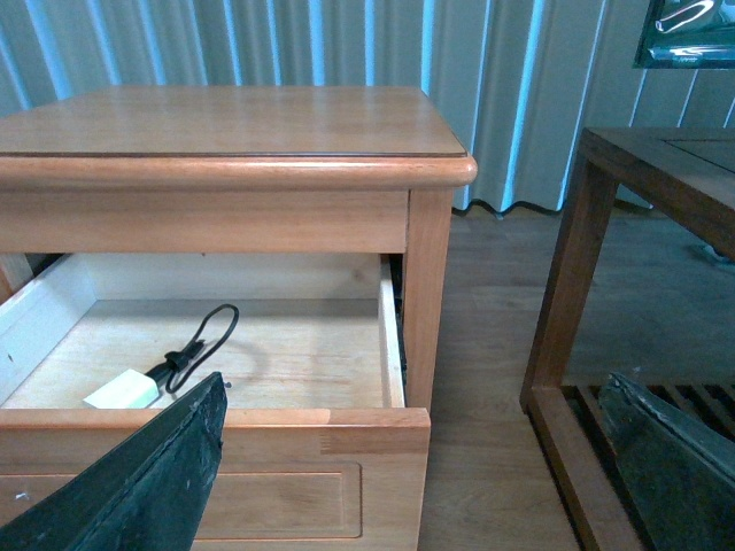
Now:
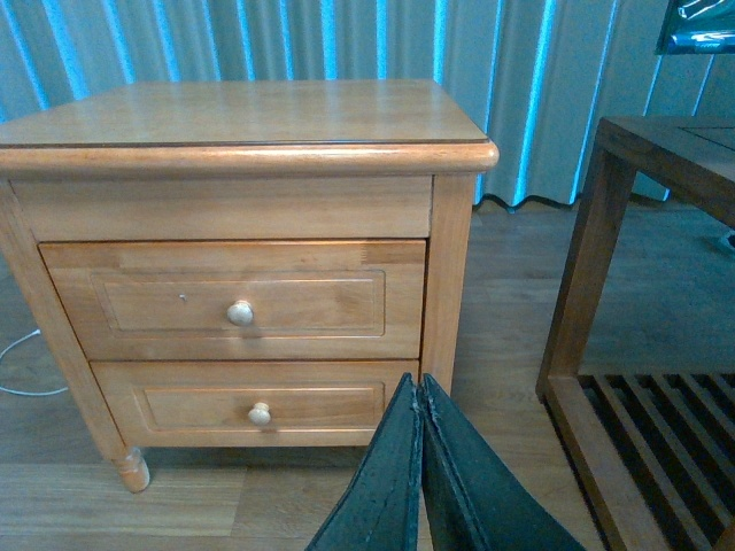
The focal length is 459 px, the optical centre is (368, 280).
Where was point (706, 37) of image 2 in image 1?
[684, 51]
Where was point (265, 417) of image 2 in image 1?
hidden
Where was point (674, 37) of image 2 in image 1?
[652, 51]
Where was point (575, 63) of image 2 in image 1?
[564, 69]
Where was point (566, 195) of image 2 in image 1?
[554, 202]
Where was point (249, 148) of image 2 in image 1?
[218, 160]
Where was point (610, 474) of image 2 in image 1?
[591, 489]
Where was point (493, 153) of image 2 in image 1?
[471, 167]
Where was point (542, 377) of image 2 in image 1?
[526, 387]
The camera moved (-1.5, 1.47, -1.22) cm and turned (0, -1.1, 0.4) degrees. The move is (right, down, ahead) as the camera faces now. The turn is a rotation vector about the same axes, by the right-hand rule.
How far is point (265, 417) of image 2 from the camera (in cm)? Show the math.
Match in image 1: hidden, so can't triangulate
Depth ≈ 53.5 cm
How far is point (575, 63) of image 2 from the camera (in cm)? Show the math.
Match in image 1: (564, 69)
Lens distortion: small
With the camera's turn undone = (564, 69) rotated by (0, 1.1, -0.4) degrees = (573, 66)
Shift in y = 66 - 63 = 3 px, too small to triangulate
Depth ≈ 133.2 cm
